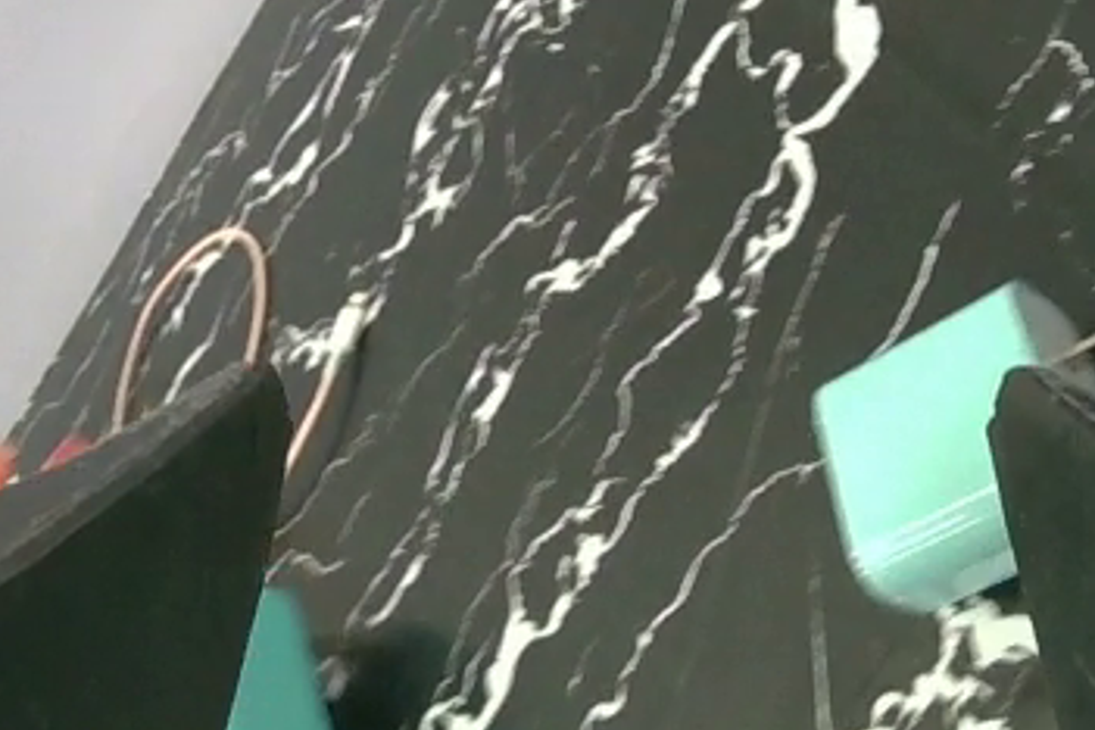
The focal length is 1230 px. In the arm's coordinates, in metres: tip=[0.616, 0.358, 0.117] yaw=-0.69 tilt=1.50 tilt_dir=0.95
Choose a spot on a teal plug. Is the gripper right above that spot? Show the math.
Teal plug: pixel (900, 422)
Where the gripper would land: (945, 547)
Gap right in the image ≈ -0.004 m
Gap up in the image ≈ 0.022 m
Image right, in the arm's axes = (cos(yaw), sin(yaw)) = (cos(-0.69), sin(-0.69)) = (0.771, -0.637)
Image up, in the arm's axes = (-sin(yaw), cos(yaw)) = (0.637, 0.771)
Move = gap right · image right + gap up · image up = -0.004 · (0.771, -0.637) + 0.022 · (0.637, 0.771) = (0.011, 0.020) m
New position = tip + move = (0.616, 0.358) + (0.011, 0.020) = (0.627, 0.378) m
Distance to move = √(0.011² + 0.020²) = 0.023 m
Lined up (within 0.02 m)? 0.023 ≥ 0.02, so no
